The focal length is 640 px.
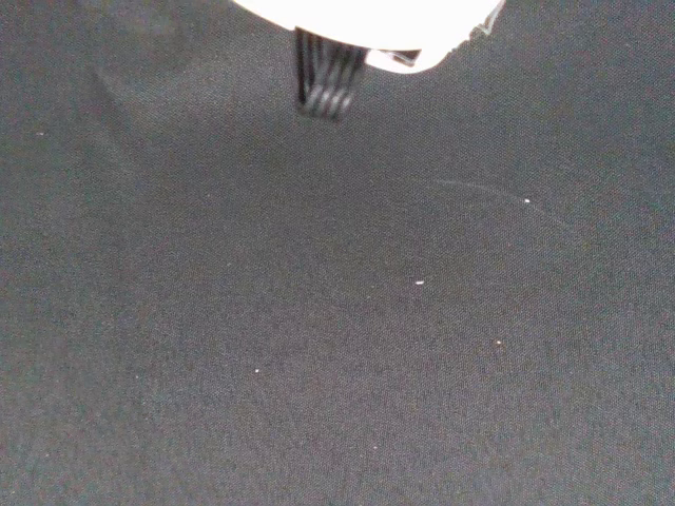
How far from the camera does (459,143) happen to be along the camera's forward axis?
0.224 m

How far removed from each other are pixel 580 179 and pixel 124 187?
0.526 feet

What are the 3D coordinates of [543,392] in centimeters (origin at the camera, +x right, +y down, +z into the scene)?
(7.2, 4.9, 23.0)

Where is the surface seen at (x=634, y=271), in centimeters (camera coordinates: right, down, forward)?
(10.1, 0.6, 22.4)

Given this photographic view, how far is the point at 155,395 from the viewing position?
24.1 centimetres

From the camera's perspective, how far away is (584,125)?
0.220 metres

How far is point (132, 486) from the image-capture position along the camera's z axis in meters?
0.245

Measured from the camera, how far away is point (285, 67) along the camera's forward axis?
22.5 centimetres

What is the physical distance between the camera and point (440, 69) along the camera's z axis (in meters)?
0.222

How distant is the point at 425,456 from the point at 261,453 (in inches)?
2.38

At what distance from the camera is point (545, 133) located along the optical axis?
8.71 inches

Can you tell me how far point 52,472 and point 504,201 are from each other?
19.6 cm

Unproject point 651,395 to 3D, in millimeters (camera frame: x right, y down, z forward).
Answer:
(108, 50, 227)

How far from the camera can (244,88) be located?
227 millimetres

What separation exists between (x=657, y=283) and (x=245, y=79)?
0.159 meters

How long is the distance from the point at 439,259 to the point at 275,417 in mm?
84

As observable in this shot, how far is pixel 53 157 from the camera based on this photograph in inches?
9.25

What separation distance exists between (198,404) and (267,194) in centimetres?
8.2
